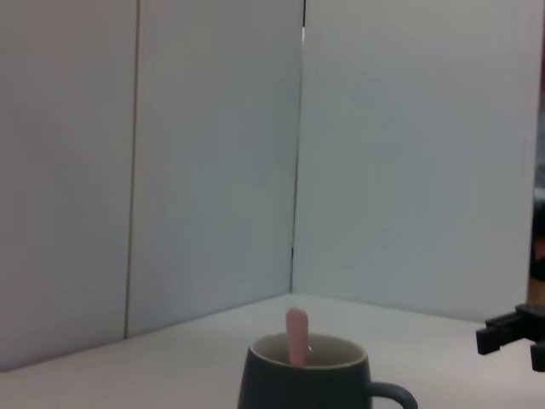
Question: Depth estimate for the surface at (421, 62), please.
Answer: Approximately 0.836 metres.

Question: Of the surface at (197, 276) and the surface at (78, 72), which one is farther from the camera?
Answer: The surface at (197, 276).

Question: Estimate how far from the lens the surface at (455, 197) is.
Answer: Approximately 0.815 metres.

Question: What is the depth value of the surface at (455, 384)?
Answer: Approximately 0.542 metres.

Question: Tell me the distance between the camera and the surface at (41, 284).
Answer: Approximately 0.534 metres.

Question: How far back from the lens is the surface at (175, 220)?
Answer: Approximately 0.689 metres.

